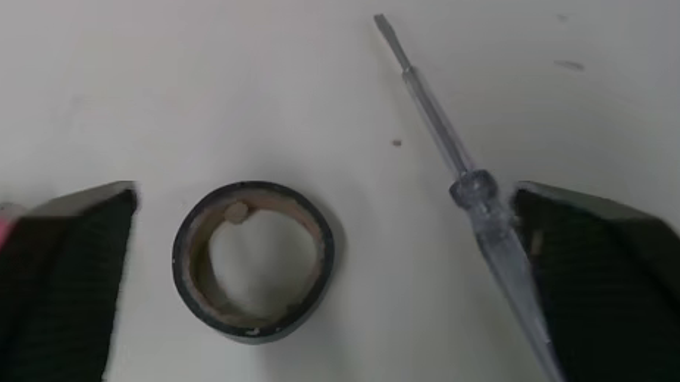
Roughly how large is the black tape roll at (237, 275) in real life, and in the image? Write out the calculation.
Physical size: about 4.2 cm
Edge pixels: (197, 316), (310, 203)
Size in pixels = sqrt((310 - 197)^2 + (316 - 203)^2) = 160 px
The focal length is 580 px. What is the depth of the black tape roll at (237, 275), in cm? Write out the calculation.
Distance = focal length * physical size / size in pixels = 580 * 4.2 / 160 = 15.2 cm
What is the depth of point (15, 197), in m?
0.183
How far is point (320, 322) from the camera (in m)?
0.152
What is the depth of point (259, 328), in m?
0.148
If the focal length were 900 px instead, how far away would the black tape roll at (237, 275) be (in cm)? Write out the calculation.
Distance = focal length * physical size / size in pixels = 900 * 4.2 / 160 = 23.6 cm
